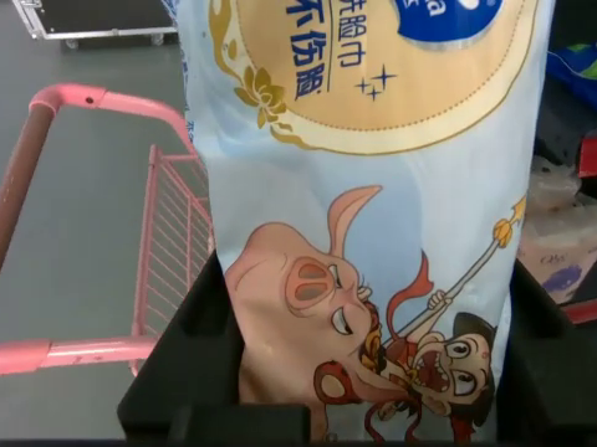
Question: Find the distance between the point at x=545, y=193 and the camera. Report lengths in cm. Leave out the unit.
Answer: 66

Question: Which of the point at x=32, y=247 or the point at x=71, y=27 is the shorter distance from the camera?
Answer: point at x=32, y=247

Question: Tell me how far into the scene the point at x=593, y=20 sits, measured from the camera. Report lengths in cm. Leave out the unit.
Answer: 58

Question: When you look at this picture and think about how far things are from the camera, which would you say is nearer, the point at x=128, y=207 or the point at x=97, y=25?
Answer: point at x=128, y=207

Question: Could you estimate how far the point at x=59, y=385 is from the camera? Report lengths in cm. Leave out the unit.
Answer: 116

